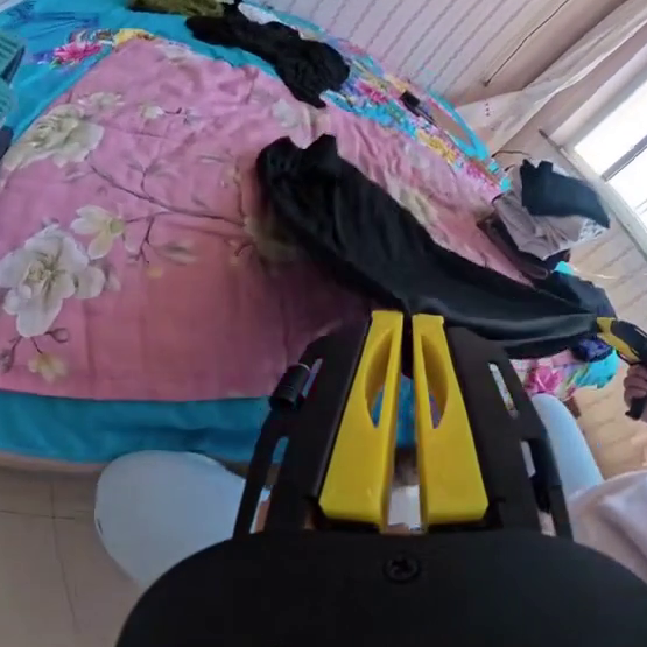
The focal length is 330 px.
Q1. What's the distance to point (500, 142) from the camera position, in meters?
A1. Somewhere near 1.895 m.

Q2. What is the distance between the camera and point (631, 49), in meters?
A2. It's 0.971 m away.

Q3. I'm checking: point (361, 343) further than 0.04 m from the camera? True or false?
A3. True.

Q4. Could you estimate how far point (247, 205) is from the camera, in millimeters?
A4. Close to 455 mm.

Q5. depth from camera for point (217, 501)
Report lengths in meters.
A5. I'd estimate 0.291 m.

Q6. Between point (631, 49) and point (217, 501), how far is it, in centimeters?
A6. Around 284.2 cm.

